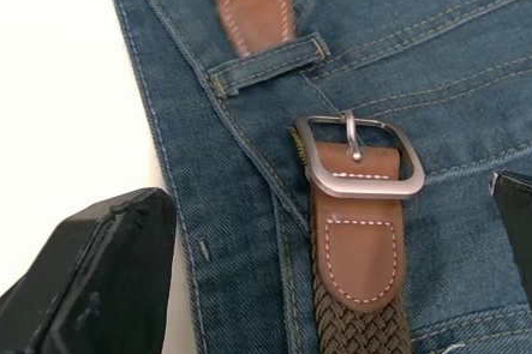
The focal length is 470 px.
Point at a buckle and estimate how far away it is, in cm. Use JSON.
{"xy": [340, 187], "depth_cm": 14.9}
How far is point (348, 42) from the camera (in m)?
0.203
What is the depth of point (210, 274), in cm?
15.3
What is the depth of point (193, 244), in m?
0.156
